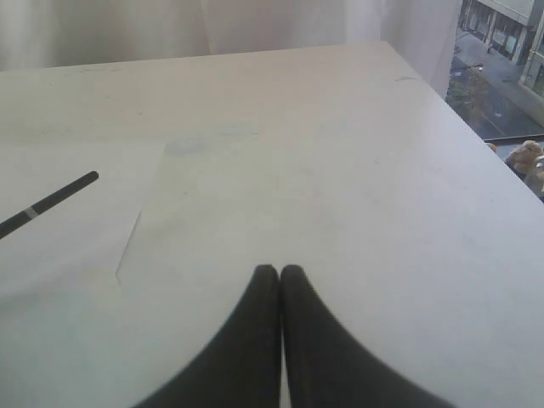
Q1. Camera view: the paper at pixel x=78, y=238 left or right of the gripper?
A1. left

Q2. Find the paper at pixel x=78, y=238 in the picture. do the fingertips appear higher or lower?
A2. lower

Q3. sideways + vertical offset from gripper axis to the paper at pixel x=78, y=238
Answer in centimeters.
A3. left: 16.4 centimeters, then down: 9.5 centimeters

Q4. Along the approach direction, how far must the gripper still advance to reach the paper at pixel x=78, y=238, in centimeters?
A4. 22.5 centimeters

